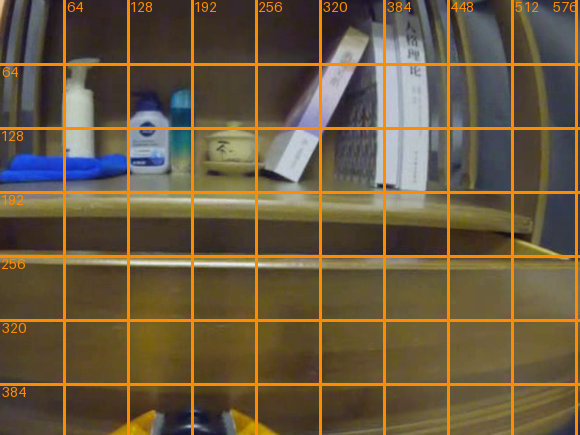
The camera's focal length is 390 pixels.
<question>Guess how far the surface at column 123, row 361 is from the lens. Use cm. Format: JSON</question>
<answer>{"value_cm": 11.8}</answer>
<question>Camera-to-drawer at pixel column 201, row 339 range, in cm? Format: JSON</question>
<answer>{"value_cm": 12.3}</answer>
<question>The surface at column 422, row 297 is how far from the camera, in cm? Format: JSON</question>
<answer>{"value_cm": 13.7}</answer>
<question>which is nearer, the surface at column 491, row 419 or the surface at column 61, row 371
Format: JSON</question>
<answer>{"value": "surface at column 61, row 371"}</answer>
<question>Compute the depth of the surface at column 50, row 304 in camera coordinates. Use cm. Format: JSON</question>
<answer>{"value_cm": 11.0}</answer>
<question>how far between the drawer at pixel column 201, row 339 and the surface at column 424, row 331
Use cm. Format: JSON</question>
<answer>{"value_cm": 8.6}</answer>
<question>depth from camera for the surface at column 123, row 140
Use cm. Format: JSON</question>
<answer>{"value_cm": 58.8}</answer>
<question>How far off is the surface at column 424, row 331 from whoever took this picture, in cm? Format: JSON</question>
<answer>{"value_cm": 14.0}</answer>
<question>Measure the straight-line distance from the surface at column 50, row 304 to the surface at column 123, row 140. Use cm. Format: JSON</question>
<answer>{"value_cm": 54.7}</answer>
